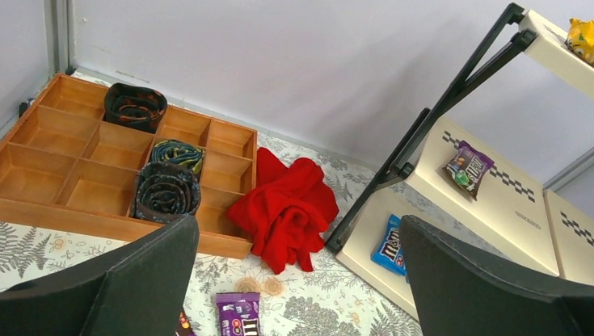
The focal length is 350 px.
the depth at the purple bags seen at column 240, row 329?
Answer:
17.3 in
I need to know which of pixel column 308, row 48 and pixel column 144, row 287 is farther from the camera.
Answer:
Pixel column 308, row 48
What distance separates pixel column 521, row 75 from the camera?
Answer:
28.2 in
